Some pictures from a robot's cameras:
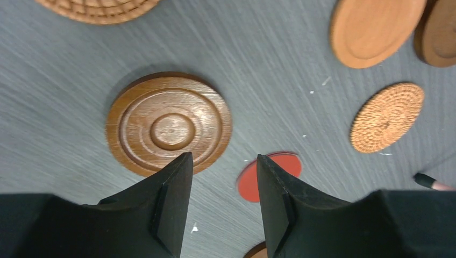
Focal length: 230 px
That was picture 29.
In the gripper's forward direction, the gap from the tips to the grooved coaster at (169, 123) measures 5 cm.
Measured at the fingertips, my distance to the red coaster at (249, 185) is 15 cm.
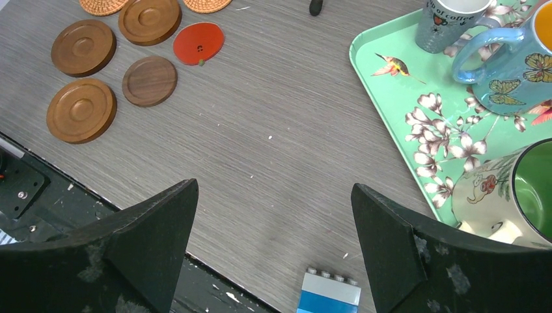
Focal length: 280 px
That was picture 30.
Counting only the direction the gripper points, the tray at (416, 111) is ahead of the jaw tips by 22 cm.
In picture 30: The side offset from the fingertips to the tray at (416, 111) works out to 20 cm right.
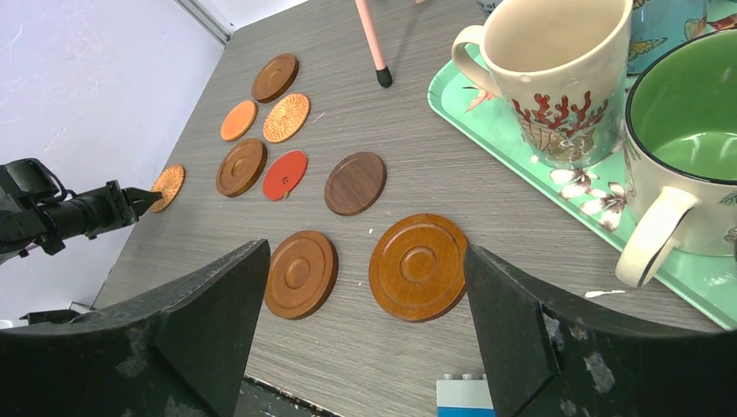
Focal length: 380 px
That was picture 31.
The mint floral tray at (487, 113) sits 32 cm from the gripper's fingertips.
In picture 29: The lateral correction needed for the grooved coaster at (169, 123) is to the left.
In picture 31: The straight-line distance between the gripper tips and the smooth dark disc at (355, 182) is 33 cm.
